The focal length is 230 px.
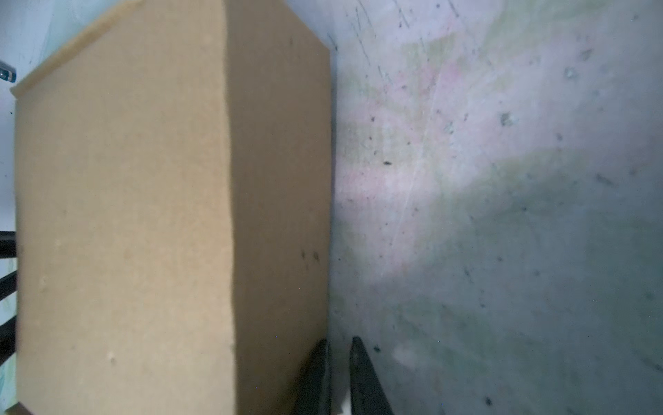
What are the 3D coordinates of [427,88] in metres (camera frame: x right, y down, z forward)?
(0.035, -0.047, 0.091)

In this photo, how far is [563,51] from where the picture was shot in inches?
2.96

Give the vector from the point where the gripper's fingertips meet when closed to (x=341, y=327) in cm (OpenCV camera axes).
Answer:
(0.3, -0.6, 0.7)

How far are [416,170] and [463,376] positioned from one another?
7.1cm

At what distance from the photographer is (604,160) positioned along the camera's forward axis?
7.0 cm

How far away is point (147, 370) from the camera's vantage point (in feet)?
0.230

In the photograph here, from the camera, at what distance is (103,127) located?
0.080 meters

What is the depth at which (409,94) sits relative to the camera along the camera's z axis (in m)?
0.093

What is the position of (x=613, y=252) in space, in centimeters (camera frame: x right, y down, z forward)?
(8.1, 0.9, 6.9)

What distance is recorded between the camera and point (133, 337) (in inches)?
2.91

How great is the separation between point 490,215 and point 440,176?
21 mm

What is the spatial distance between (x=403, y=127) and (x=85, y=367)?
0.150 m

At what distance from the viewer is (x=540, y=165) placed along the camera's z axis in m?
0.076

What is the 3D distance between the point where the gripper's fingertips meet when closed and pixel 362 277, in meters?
0.030

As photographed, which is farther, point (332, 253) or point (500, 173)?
point (332, 253)

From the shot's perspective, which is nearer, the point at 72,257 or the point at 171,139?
the point at 171,139

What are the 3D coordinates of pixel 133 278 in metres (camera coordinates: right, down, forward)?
(-0.064, 0.018, 0.073)

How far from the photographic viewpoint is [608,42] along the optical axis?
7.1cm

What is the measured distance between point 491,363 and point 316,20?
151 millimetres

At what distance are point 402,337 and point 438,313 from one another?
0.054 feet

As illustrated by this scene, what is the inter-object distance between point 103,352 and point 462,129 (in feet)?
0.491

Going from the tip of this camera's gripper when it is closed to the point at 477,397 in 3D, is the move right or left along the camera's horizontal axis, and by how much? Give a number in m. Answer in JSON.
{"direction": "right", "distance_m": 0.049}

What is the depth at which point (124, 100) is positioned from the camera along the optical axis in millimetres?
73

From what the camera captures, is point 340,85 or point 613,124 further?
point 340,85
